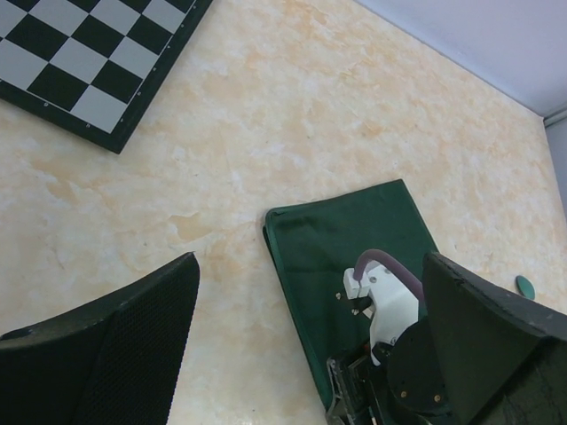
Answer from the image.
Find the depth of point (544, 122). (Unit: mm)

about 907 mm

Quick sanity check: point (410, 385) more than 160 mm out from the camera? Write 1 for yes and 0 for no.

1

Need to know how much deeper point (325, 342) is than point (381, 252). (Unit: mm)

about 88 mm

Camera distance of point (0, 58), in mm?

about 338 mm

